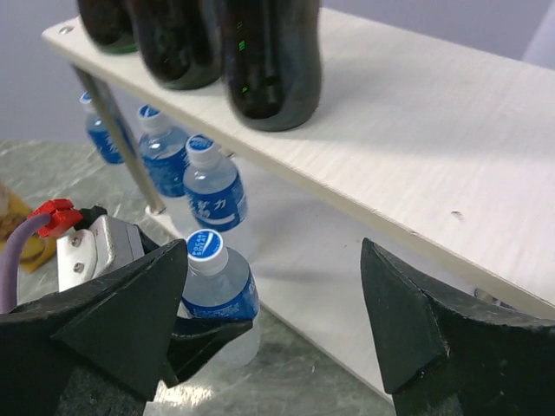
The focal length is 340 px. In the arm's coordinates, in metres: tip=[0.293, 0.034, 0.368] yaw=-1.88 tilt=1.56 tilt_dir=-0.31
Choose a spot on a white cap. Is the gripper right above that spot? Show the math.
White cap: at (209, 256)
Spot straight below the gripper: (296, 401)
Error right in the picture ≈ -0.055 m
Error up in the picture ≈ 0.050 m
Picture right, in the arm's axes = (cos(yaw), sin(yaw)) = (cos(-1.88), sin(-1.88)) = (-0.304, -0.953)
Picture up, in the arm's axes = (-sin(yaw), cos(yaw)) = (0.953, -0.304)
Move = error right × picture right + error up × picture up = -0.055 × (-0.304, -0.953) + 0.050 × (0.953, -0.304) = (0.064, 0.037) m
Target = tip + move = (0.293, 0.034) + (0.064, 0.037) = (0.357, 0.071) m
Distance to move = √(0.064² + 0.037²) = 0.074 m
Lined up (within 0.02 m)? 0.074 ≥ 0.02, so no
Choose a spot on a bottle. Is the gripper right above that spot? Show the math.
Bottle: at (272, 65)
Spot straight below the gripper: (296, 401)
Error right in the picture ≈ 0.000 m
Error up in the picture ≈ 0.102 m
Picture right, in the arm's axes = (cos(yaw), sin(yaw)) = (cos(-1.88), sin(-1.88)) = (-0.304, -0.953)
Picture up, in the arm's axes = (-sin(yaw), cos(yaw)) = (0.953, -0.304)
Move = error right × picture right + error up × picture up = 0.000 × (-0.304, -0.953) + 0.102 × (0.953, -0.304) = (0.097, -0.031) m
Target = tip + move = (0.293, 0.034) + (0.097, -0.031) = (0.390, 0.003) m
Distance to move = √(0.097² + (-0.031)²) = 0.102 m
Lined up (within 0.02 m)? 0.102 ≥ 0.02, so no
